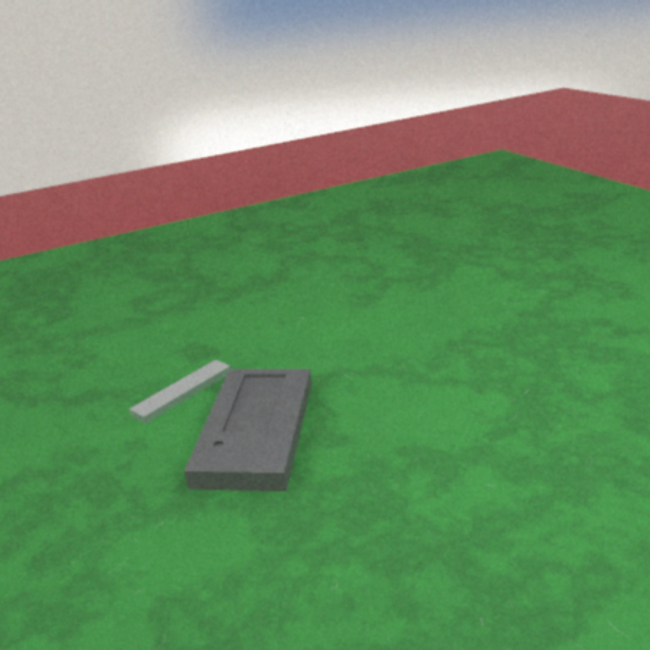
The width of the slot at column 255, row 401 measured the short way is 0.036 m.
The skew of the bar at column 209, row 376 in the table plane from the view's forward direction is 42 degrees.
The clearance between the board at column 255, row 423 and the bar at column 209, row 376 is 0.016 m.
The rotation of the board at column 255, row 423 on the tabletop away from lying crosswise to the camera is 84 degrees.
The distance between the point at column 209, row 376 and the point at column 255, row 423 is 0.097 m.
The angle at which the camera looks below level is 27 degrees.
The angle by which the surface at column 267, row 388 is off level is 0 degrees.
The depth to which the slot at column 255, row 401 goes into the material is 0.004 m.
